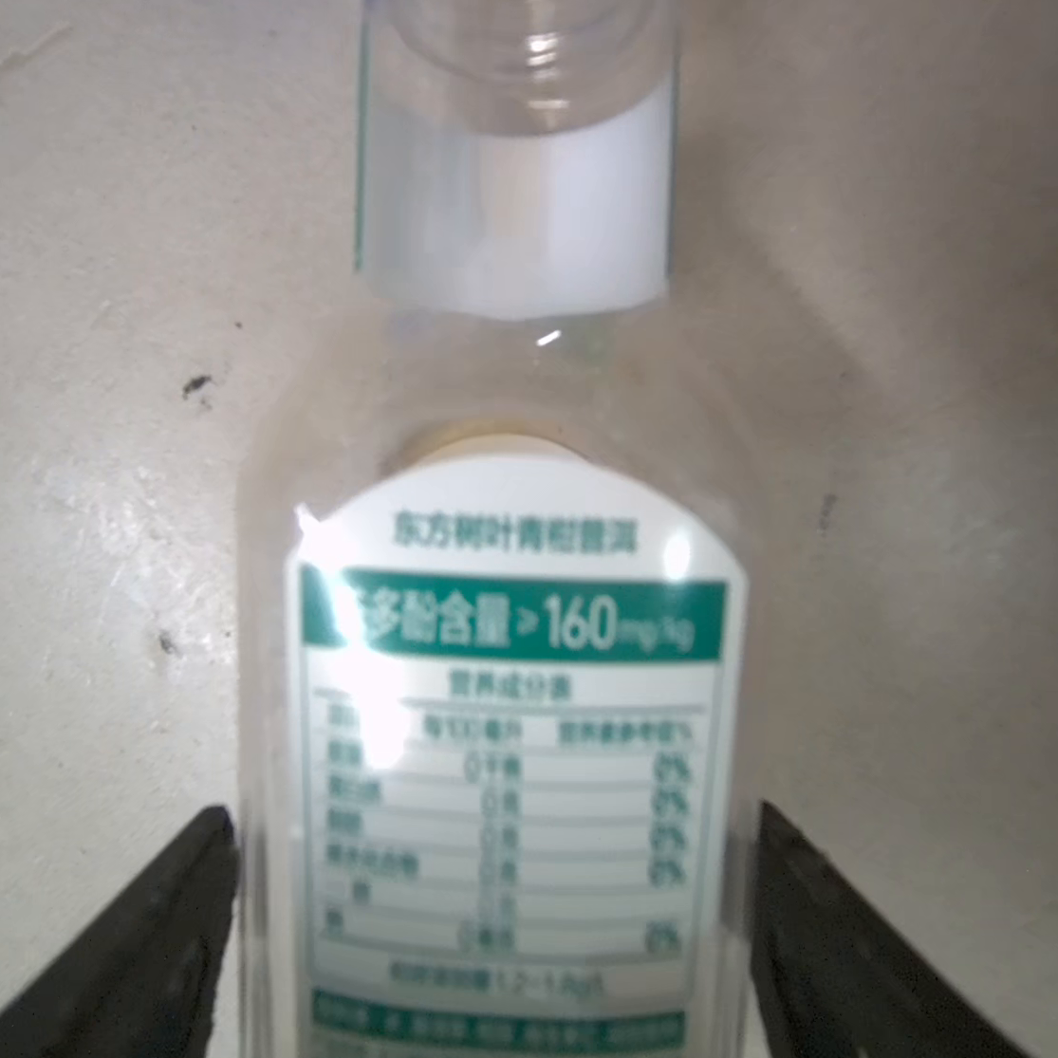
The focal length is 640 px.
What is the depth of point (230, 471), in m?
0.122
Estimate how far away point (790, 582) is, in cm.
11.7
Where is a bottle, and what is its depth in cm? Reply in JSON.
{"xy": [497, 524], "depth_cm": 6.1}
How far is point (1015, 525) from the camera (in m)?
0.113
